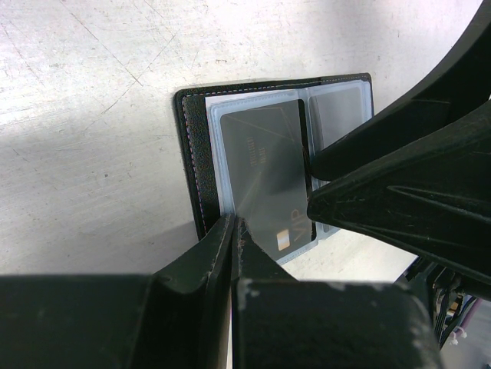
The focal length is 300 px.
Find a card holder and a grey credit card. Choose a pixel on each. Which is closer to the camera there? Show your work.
Card holder: at (189, 100), depth ≈ 13.4 cm
Grey credit card: at (265, 138), depth ≈ 15.9 cm
Depths: 13.4 < 15.9
Closer to the camera: card holder
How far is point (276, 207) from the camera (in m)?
0.169
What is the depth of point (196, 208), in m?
0.142
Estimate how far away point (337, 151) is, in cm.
16.8
